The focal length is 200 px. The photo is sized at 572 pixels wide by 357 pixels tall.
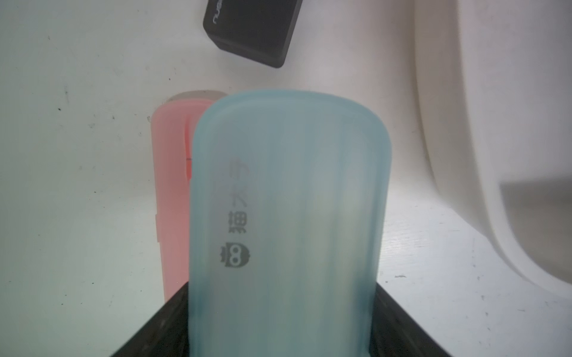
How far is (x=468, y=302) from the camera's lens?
0.187 meters

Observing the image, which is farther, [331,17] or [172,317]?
[331,17]

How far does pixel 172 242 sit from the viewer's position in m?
0.187

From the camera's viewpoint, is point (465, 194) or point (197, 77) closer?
point (465, 194)

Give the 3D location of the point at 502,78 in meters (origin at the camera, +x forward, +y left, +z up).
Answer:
(0.167, -0.183, 0.077)

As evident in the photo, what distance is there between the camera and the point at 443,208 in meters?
0.180

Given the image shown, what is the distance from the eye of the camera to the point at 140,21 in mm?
184

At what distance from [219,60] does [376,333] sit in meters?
0.211

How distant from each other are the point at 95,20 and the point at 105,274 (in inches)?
9.26

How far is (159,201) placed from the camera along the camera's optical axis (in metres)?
0.193

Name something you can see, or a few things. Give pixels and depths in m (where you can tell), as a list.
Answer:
- light blue pencil case (287,201)
- pink pencil case (171,201): 0.186 m

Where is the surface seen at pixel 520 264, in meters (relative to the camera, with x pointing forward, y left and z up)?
(0.107, -0.127, -0.044)

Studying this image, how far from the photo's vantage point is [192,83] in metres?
0.186

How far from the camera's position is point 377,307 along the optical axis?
7.7cm

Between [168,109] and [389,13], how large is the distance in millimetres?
206

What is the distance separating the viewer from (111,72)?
0.190 meters

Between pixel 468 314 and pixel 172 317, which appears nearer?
pixel 172 317

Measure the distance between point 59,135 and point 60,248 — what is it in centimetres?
11.1
